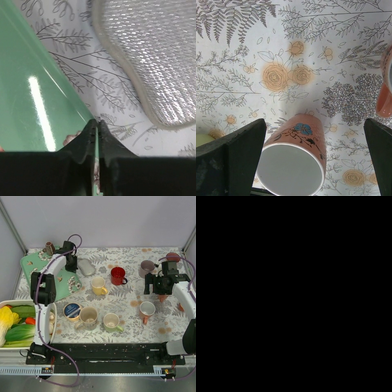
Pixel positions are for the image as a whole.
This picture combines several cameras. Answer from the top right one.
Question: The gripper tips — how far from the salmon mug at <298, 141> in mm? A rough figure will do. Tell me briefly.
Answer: 49 mm in a straight line.

